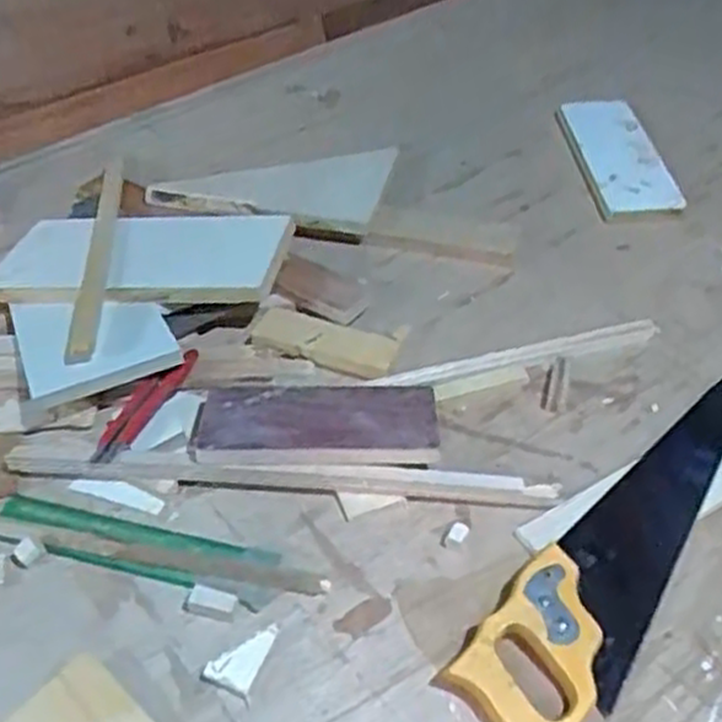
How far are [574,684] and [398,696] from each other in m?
0.126

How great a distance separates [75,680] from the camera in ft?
2.028

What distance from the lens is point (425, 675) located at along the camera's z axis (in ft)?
2.057

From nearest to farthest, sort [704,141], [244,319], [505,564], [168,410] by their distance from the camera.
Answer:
[505,564] < [168,410] < [244,319] < [704,141]

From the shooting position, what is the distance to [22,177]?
1.113m

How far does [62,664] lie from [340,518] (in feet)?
0.809

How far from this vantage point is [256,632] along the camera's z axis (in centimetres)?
64.3

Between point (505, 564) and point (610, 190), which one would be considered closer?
point (505, 564)

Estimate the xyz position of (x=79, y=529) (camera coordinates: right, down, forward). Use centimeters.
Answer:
(-24.5, 14.6, 72.9)

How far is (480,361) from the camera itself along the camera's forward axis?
2.787 ft

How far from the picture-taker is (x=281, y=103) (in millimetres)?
1264

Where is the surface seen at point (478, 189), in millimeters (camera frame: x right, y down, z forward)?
(155, -226, 1111)

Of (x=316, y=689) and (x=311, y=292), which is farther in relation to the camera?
(x=311, y=292)

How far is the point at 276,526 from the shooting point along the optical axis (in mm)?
720

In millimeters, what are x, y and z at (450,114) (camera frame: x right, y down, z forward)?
(143, -396, 1355)

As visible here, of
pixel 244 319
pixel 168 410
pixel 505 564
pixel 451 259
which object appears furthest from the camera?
pixel 451 259

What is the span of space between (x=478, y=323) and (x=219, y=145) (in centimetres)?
55.7

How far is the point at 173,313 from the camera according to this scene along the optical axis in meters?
0.888

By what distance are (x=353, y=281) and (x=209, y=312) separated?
0.535ft

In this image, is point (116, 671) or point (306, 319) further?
point (306, 319)

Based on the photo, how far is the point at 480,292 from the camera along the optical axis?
944 mm

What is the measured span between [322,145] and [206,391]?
0.617 metres

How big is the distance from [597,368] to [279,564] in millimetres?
370
